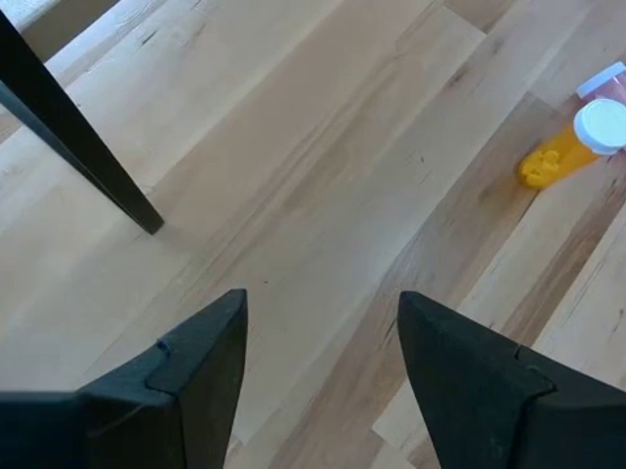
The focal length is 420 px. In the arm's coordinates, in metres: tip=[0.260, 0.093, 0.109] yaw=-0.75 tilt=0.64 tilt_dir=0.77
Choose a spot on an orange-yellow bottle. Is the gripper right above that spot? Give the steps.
Orange-yellow bottle: at (600, 132)
Spot straight below the gripper: (303, 339)
Offset right in the picture ≈ 0.143 m
Offset up in the picture ≈ 0.093 m
Picture right, in the arm's axes = (cos(yaw), sin(yaw)) = (cos(-0.75), sin(-0.75)) = (0.732, -0.682)
Picture up, in the arm's axes = (-sin(yaw), cos(yaw)) = (0.682, 0.732)
Move = offset right × picture right + offset up × picture up = 0.143 × (0.732, -0.682) + 0.093 × (0.682, 0.732) = (0.168, -0.029) m
Goal = tip + move = (0.260, 0.093) + (0.168, -0.029) = (0.428, 0.064) m
Length of the move = √(0.168² + (-0.029)²) = 0.170 m
Lined up (within 0.02 m)? 0.170 ≥ 0.02, so no
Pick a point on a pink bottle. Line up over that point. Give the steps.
Pink bottle: at (609, 85)
Spot straight below the gripper: (303, 339)
Offset right in the picture ≈ 0.193 m
Offset up in the picture ≈ 0.152 m
Picture right, in the arm's axes = (cos(yaw), sin(yaw)) = (cos(-0.75), sin(-0.75)) = (0.732, -0.682)
Picture up, in the arm's axes = (-sin(yaw), cos(yaw)) = (0.682, 0.732)
Move = offset right × picture right + offset up × picture up = 0.193 × (0.732, -0.682) + 0.152 × (0.682, 0.732) = (0.245, -0.020) m
Goal = tip + move = (0.260, 0.093) + (0.245, -0.020) = (0.505, 0.073) m
Length of the move = √(0.245² + (-0.020)²) = 0.246 m
Already lined up (within 0.02 m)? 0.246 ≥ 0.02, so no
